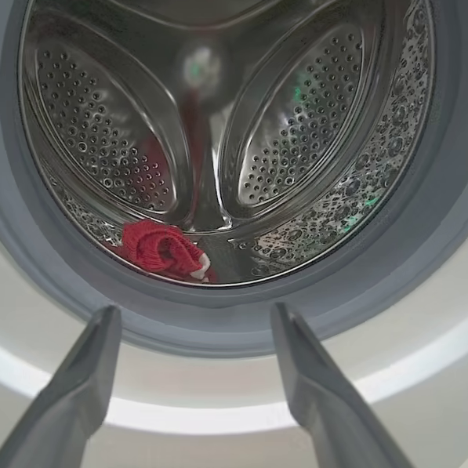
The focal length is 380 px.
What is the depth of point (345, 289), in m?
0.287
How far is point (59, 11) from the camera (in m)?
0.437
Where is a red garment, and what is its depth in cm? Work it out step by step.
Position in the image: (156, 249)
Endpoints: (161, 274), (176, 227)
Size in the image = √((176 − 161)² + (274 − 227)²) = 49 px
True size ≈ 4.5 cm
Distance = focal length × true size / size in the image = 380 × 4.5 / 49 = 34.9 cm
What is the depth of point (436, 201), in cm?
25.0
